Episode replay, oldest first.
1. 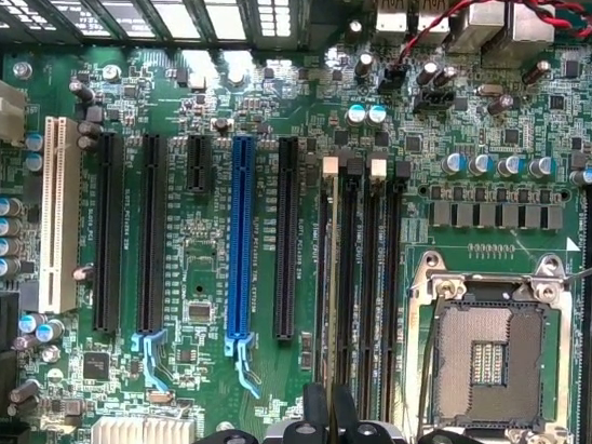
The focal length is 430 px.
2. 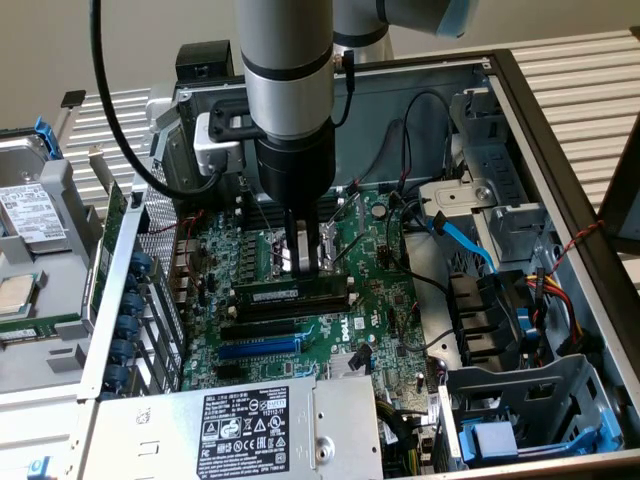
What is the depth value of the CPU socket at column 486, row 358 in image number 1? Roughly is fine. 0.20 metres
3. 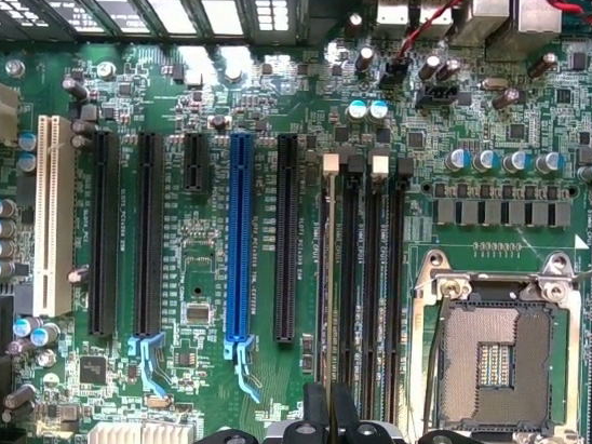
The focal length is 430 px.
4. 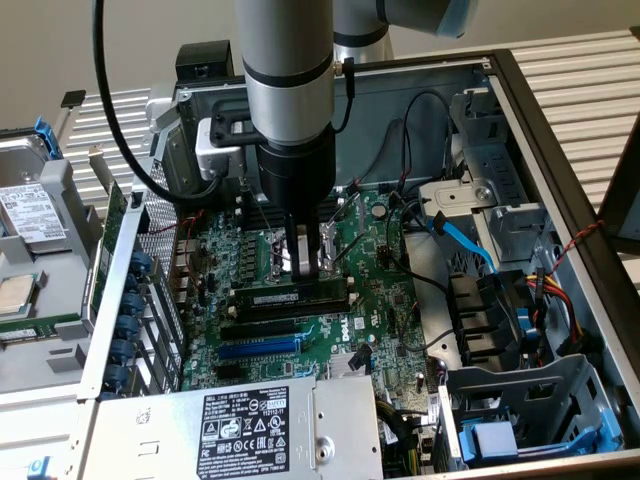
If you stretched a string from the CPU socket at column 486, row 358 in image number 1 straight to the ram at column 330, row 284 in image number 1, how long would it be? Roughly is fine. 0.08 metres
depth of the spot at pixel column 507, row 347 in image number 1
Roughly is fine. 0.20 metres
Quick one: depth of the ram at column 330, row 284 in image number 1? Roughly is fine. 0.19 metres
